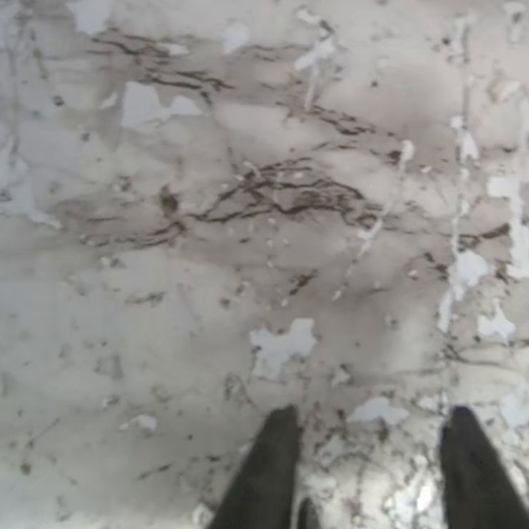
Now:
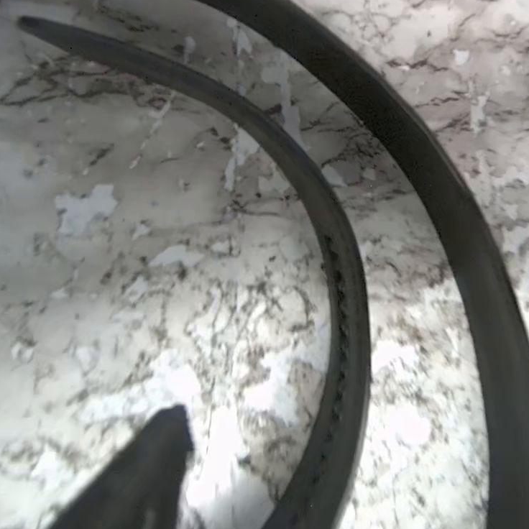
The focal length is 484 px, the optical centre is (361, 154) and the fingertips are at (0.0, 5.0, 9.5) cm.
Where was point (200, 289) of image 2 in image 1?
[403, 455]
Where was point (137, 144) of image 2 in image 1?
[342, 271]
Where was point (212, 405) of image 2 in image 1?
out of view
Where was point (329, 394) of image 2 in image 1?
out of view
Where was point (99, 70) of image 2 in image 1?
[307, 182]
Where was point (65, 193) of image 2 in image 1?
[262, 327]
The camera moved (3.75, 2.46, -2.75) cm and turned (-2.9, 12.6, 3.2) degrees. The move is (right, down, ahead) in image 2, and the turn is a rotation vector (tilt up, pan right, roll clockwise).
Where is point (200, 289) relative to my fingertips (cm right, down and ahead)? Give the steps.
Match in image 1: (403, 455)
Lens distortion: small
Corrected for the turn = (403, 455) rotated by (2.9, -12.6, -3.2) degrees = (312, 423)
Shift in y = 423 − 289 = 134 px
Pixels from centre = 423 − 154 = 269 px
Depth = (focal length × move down − pixels from centre × move ahead) ÷ shift = (484 × 2.46 − 269 × (-2.75)) ÷ 134 = (1190.64 − (-739.75)) ÷ 134 = 1930.39 ÷ 134 = 14.4 cm
Right of the camera ≈ -4.8 cm
Down from the camera ≈ 3.7 cm
Offset = (right, down, depth) − fingertips = (-4.8, 3.7, 14.4) − (0.0, 5.0, 9.5) = (-4.8, -1.3, 4.9) cm
Would closing now pinch that exact spot? no
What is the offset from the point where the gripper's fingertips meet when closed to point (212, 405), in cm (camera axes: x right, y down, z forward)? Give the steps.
Match in image 1: out of view, so can't triangulate
Depth by eye ≈ 15.2 cm
Right of the camera ≈ -4.7 cm
Down from the camera ≈ 7.4 cm
Offset = (right, down, depth) − fingertips = (-4.7, 7.4, 15.2) − (0.0, 5.0, 9.5) = (-4.7, 2.4, 5.7) cm
Would closing now pinch that exact spot? no
